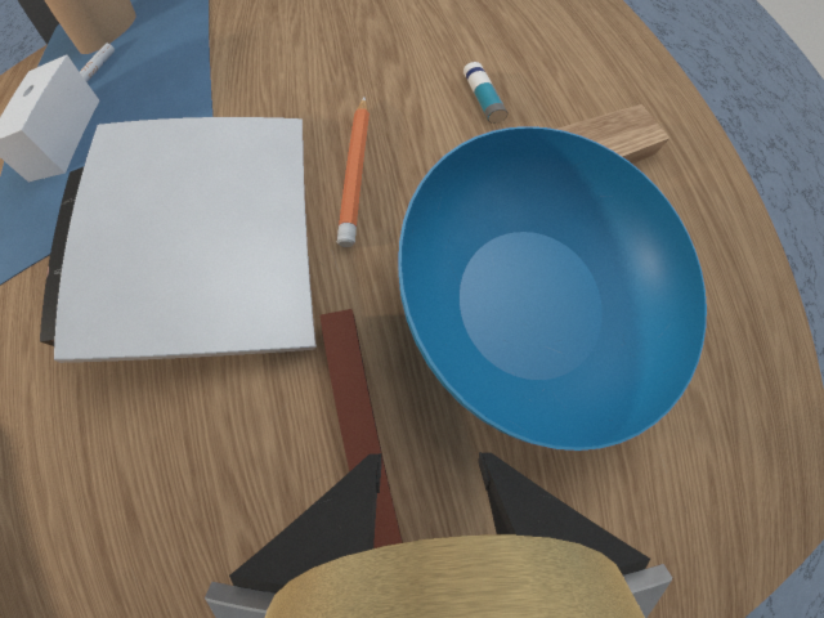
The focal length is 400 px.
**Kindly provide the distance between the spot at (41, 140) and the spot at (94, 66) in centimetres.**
12.4 cm

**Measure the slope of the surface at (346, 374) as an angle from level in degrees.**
0°

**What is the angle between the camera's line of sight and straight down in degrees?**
16°

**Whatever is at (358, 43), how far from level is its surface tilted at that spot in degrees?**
0°

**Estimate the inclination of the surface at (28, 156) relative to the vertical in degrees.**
0°

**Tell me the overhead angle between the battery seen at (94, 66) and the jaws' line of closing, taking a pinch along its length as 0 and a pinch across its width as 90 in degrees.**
70°

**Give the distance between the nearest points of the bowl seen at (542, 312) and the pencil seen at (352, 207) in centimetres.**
4.0 cm

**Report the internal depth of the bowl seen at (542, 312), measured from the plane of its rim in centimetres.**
5.2 cm

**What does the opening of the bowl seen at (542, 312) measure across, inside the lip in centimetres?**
14.5 cm

